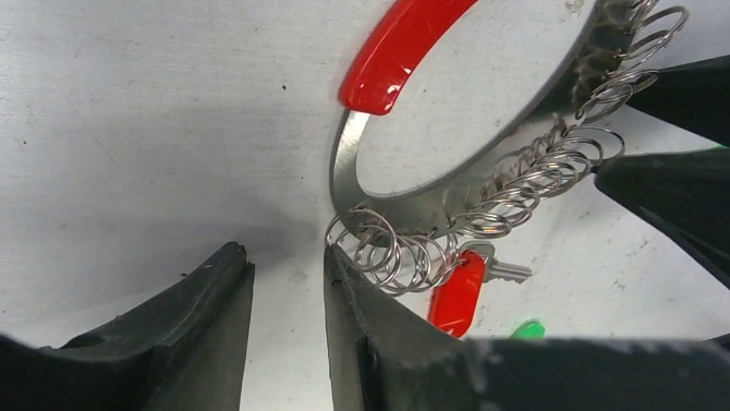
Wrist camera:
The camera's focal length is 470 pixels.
Input: how far ahead along the gripper direction is the glossy red sleeve @ [440, 19]
[1] 4.4 cm
[2] 3.0 cm
Output: 1
Input: Does the glossy red sleeve @ [440, 19] appear on the left or right relative to the tool tip?
[1] left
[2] right
Output: 2
